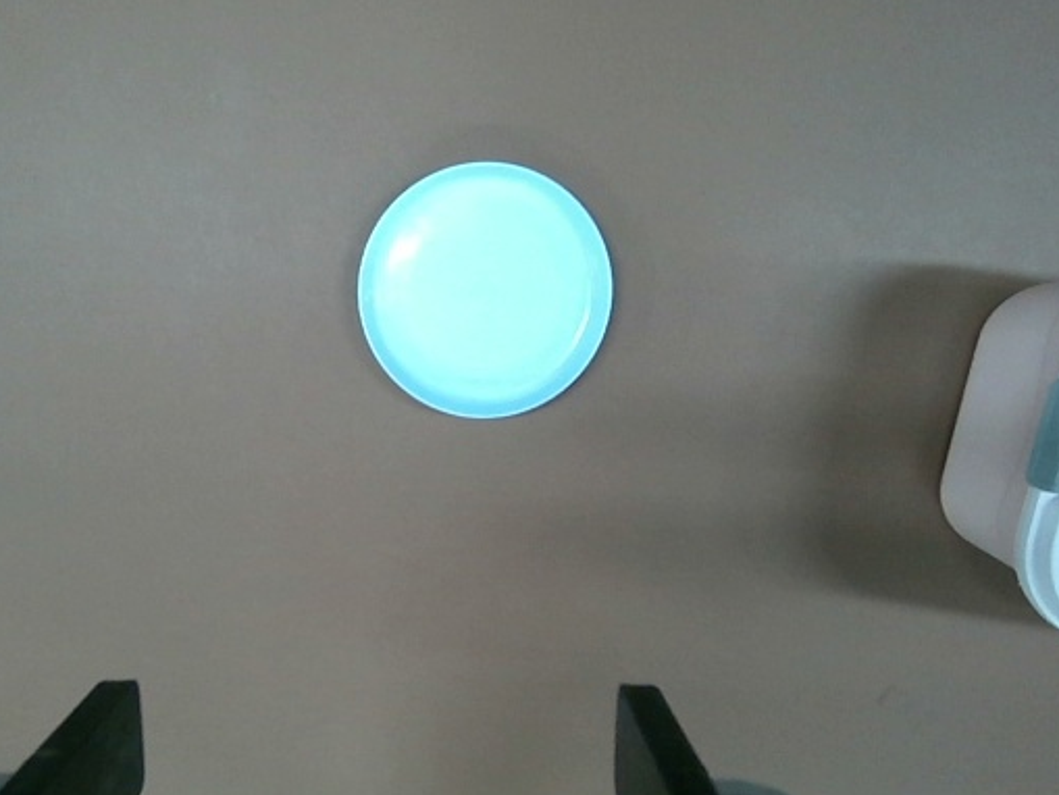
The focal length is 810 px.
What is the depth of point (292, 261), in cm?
61.5
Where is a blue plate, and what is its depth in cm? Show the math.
Position in the image: (485, 279)
Endpoints: (484, 163), (484, 417)
Apparent span = 417 - 163 = 254 px
Actual span ~ 18.6 cm
Distance from the camera = focal length * actual span / apparent span = 810 * 18.6 / 254 = 59.3 cm
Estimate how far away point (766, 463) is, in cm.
61.8
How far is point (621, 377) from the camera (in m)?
0.615
